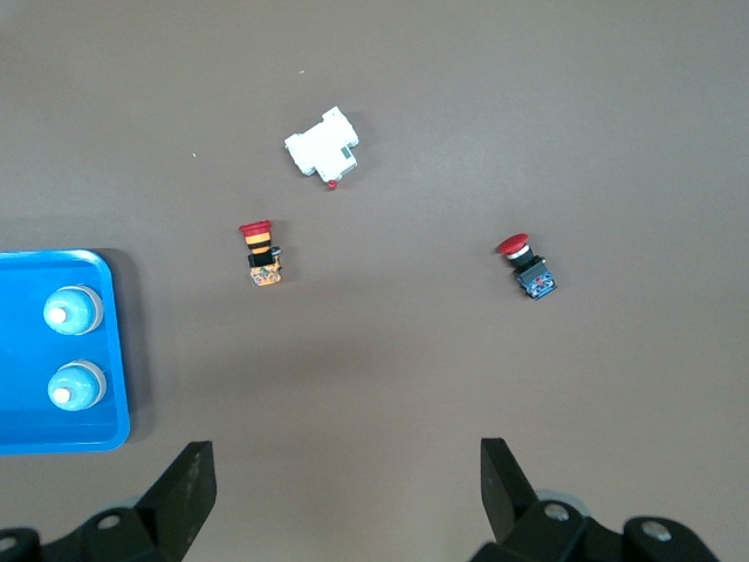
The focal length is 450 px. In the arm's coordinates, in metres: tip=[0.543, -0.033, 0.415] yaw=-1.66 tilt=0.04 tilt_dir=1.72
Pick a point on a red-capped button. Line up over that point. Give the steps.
Red-capped button: at (513, 245)
Going straight down, the gripper lands at: (377, 288)
Gap right in the image ≈ 0.164 m
Gap up in the image ≈ 0.055 m
Image right, in the arm's axes = (cos(yaw), sin(yaw)) = (cos(-1.66), sin(-1.66)) = (-0.089, -0.996)
Image up, in the arm's axes = (-sin(yaw), cos(yaw)) = (0.996, -0.089)
Move = gap right × image right + gap up × image up = 0.164 × (-0.089, -0.996) + 0.055 × (0.996, -0.089) = (0.040, -0.168) m
Target = tip + move = (0.543, -0.033) + (0.040, -0.168) = (0.583, -0.201) m
Distance to move = √(0.040² + (-0.168)²) = 0.173 m
Lined up before moving (within 0.02 m)? 0.173 ≥ 0.02, so no
